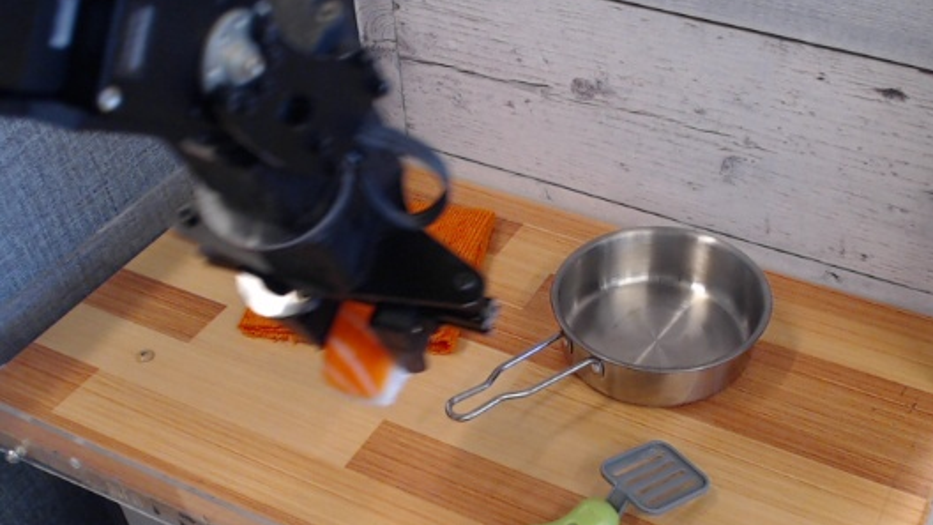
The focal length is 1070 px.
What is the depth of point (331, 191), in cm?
27.6
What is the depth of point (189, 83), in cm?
20.7
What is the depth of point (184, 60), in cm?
20.3
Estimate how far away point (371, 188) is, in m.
0.309
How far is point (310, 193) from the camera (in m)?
0.273
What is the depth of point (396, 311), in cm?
32.9
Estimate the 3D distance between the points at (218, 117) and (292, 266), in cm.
9.1
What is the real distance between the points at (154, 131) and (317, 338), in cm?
17.1
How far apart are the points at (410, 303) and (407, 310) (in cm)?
0.3
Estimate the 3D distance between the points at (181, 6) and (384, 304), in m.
0.145
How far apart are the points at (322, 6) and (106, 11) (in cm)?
7.6
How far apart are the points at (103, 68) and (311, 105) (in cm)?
6.3
